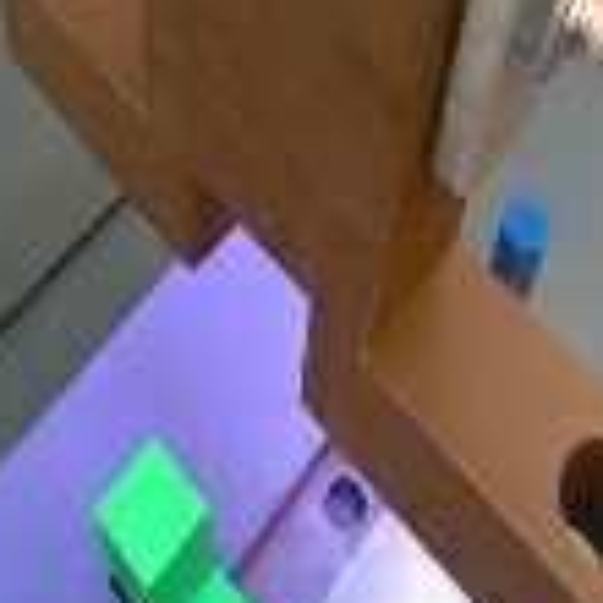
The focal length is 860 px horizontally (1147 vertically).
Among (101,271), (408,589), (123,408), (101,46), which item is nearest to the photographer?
(101,46)

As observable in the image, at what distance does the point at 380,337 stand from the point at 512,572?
0.132 ft

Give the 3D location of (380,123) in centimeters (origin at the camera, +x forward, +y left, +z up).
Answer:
(13.0, -1.2, 2.0)

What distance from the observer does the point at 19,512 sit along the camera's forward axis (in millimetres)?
369

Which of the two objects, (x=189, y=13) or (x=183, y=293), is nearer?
(x=189, y=13)

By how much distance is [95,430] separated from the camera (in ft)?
1.263

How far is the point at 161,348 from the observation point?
0.402 metres

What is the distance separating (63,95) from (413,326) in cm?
10.4

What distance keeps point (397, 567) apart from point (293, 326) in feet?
0.309

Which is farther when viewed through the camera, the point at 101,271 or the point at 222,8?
the point at 101,271

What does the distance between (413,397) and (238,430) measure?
0.228 m

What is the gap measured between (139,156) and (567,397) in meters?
0.101

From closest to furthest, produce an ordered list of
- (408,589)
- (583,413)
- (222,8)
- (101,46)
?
(222,8) → (583,413) → (101,46) → (408,589)

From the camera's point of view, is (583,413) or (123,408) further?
(123,408)

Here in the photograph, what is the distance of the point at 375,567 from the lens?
1.202 ft

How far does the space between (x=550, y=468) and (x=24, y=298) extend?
36.6cm

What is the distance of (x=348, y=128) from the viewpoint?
0.448 ft

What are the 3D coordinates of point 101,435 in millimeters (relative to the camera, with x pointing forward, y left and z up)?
(384, 89, -44)

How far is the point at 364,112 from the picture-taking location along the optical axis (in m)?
0.131

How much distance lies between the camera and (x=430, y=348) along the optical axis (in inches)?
6.77

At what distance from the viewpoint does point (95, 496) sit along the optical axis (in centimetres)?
37.3

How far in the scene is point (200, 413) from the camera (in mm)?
390

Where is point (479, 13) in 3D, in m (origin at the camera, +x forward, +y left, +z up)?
(0.114, -0.024, 0.029)
